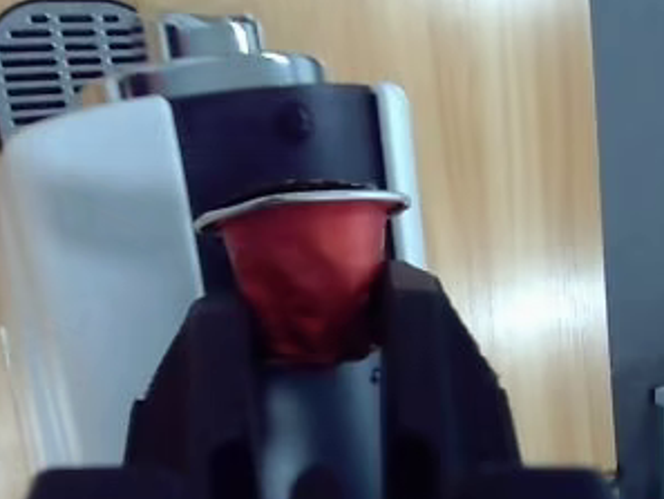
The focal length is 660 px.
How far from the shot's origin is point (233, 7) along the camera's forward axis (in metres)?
0.36

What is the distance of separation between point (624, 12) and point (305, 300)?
183.6 centimetres

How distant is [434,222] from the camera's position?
43.0 cm

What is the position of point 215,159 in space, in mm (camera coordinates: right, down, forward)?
(-24, -19, 141)

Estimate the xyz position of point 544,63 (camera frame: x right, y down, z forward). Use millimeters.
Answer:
(145, -126, 472)

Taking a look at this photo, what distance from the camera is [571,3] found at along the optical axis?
0.48 meters

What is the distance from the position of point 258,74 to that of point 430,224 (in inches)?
11.13

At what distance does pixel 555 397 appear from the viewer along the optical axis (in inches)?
19.29

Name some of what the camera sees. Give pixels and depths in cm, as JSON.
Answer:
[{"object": "red capsule", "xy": [302, 262], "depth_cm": 10.7}, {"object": "machine", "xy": [86, 283], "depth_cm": 14.2}]

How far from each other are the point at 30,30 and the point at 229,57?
17.8cm

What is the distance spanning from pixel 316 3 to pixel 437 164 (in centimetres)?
12.1

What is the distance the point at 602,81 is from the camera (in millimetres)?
1668

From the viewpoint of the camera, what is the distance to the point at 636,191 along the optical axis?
1.74 m

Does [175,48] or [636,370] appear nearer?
[175,48]

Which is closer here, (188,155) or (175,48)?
(188,155)

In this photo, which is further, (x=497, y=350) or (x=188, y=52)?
(x=497, y=350)

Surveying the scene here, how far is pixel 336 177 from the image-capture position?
0.511 ft

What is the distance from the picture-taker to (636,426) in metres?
1.76
